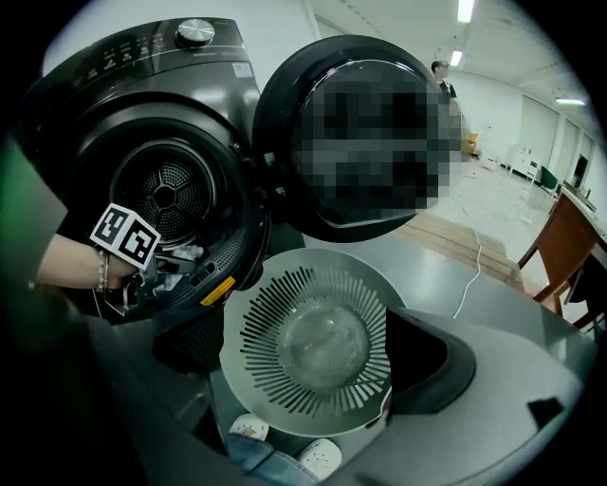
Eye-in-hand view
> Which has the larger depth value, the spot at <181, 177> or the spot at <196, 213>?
The spot at <196, 213>, I'd say.
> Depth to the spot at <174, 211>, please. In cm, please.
Estimated at 50.1 centimeters.
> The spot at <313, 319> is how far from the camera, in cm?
It's 47.0 centimeters away.
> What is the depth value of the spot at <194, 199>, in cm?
Depth: 55.5 centimeters.
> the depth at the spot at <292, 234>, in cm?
45.4 centimeters, roughly.
